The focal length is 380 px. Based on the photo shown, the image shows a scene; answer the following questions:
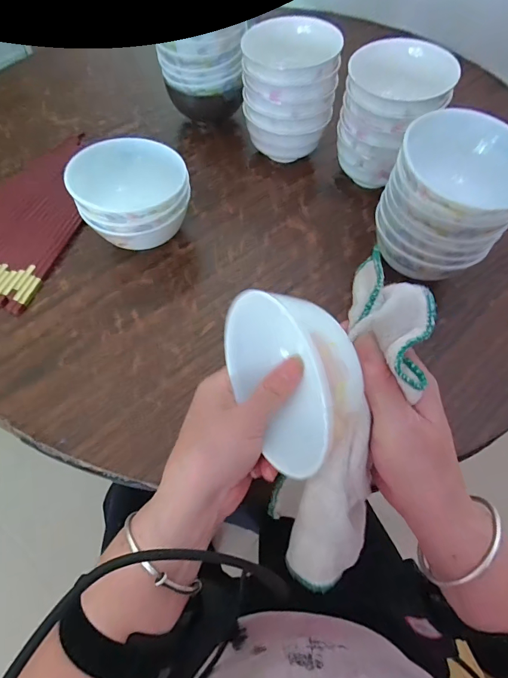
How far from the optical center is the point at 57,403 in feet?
1.09

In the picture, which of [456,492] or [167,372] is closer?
[456,492]

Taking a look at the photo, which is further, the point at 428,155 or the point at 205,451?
the point at 428,155

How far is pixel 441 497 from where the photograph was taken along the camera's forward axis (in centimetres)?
21.8

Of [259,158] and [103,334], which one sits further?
[259,158]

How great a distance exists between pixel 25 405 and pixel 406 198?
1.213 feet

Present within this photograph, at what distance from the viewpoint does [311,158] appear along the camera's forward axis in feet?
1.65

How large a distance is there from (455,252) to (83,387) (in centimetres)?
34.7

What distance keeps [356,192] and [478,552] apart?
1.306 ft

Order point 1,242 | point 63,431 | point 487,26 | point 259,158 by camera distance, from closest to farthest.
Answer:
point 63,431
point 1,242
point 259,158
point 487,26

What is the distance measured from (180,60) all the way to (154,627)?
1.754ft

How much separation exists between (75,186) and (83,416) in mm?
210

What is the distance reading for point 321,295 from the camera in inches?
15.65

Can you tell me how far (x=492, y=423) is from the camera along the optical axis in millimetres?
339

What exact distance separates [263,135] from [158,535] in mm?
425

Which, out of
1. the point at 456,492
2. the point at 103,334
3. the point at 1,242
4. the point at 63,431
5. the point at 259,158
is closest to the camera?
the point at 456,492

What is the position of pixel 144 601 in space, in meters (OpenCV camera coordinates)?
(-0.067, 0.160, 0.233)

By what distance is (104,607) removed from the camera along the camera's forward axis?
0.23m

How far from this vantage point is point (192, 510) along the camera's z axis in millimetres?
230

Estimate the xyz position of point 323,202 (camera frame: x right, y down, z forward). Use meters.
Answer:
(0.084, -0.166, 0.466)

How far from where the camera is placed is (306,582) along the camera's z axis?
24.9cm

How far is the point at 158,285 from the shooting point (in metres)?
0.40

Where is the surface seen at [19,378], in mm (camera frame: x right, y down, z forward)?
(-209, 35, 340)
